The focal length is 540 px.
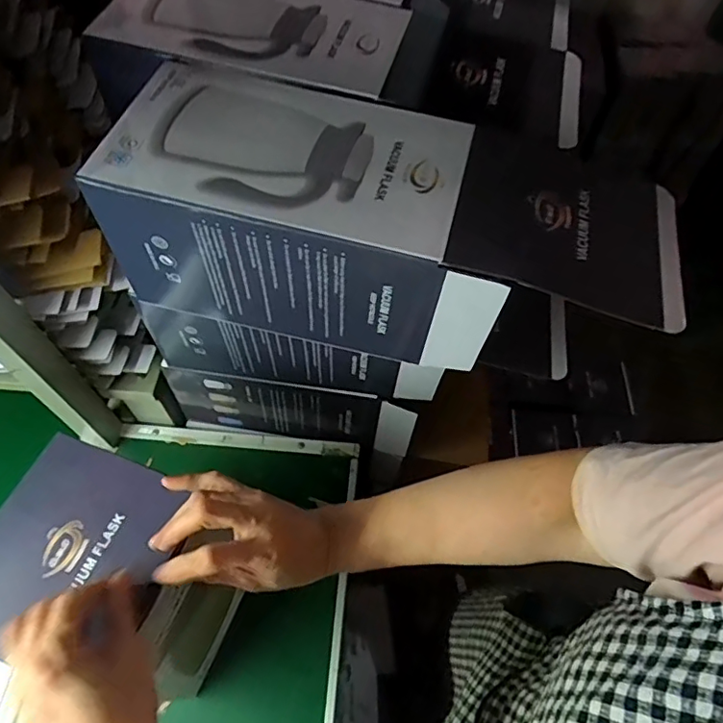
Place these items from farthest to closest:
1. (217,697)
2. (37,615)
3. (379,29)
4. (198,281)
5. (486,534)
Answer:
(217,697) > (379,29) > (198,281) > (486,534) > (37,615)

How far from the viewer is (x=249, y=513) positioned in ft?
1.24

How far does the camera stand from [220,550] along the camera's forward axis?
0.35 metres

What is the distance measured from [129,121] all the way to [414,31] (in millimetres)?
316

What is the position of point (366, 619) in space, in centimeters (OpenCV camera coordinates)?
(1.0, 49.7, 103.5)

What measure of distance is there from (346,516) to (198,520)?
12.2cm

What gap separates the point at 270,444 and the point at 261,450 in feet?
0.05

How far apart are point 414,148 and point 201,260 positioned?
18.3 centimetres

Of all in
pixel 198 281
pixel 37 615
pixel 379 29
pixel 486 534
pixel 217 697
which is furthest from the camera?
pixel 217 697

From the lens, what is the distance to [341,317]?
0.44 meters

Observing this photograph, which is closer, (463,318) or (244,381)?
(463,318)

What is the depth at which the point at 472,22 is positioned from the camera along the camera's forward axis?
54.5cm

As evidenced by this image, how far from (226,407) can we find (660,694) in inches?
22.35

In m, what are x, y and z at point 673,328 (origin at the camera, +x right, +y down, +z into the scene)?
(0.202, -0.021, 0.347)

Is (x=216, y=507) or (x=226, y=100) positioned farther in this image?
(x=226, y=100)

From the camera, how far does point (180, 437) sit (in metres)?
0.72

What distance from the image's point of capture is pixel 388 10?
0.51 m

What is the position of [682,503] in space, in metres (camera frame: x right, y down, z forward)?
(0.181, 0.080, 0.303)

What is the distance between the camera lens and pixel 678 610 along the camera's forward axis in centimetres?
27.0

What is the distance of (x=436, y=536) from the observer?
40.5cm

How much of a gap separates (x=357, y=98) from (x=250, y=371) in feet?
1.01

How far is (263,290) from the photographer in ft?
1.41

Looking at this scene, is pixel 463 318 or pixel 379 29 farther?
pixel 379 29
